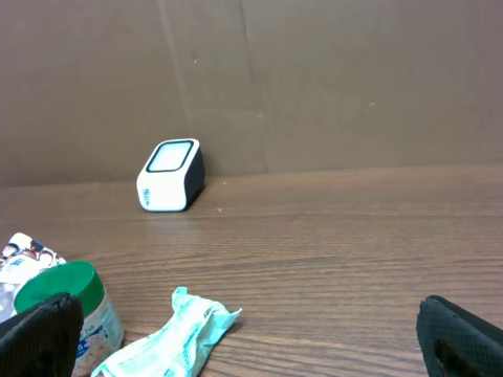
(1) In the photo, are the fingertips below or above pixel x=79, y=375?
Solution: above
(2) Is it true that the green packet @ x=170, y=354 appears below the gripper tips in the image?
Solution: yes
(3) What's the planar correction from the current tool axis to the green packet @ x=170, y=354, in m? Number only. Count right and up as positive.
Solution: -0.072, -0.168
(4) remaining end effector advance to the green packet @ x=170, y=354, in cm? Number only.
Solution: 12.2
